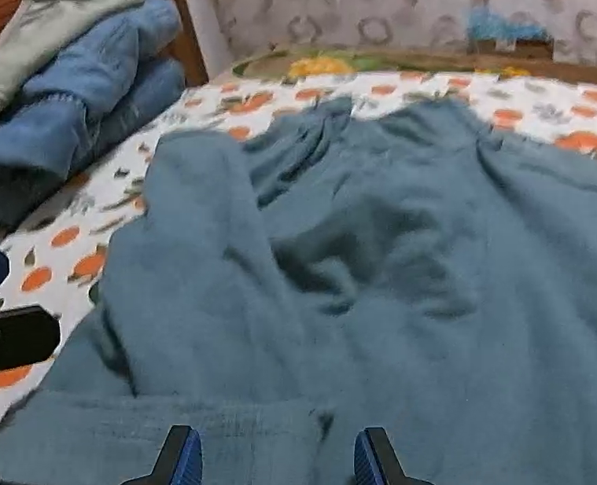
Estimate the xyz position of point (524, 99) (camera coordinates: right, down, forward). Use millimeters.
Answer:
(130, -88, 266)

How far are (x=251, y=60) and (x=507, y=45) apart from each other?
2.967 ft

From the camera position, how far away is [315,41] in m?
2.08

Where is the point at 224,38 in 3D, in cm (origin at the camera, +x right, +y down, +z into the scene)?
(-33.4, -98.3, 224.7)

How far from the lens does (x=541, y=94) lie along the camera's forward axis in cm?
26.7

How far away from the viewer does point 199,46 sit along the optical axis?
2.17 meters

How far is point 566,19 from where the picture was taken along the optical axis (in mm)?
1578

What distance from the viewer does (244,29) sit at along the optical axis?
217.9 cm

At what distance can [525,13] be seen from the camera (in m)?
1.65

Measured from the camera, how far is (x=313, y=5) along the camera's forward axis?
1.99 meters

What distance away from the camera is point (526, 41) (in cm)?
157.0

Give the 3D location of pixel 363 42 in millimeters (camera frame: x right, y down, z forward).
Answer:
(276, -852, 1999)

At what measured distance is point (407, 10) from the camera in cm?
184.6
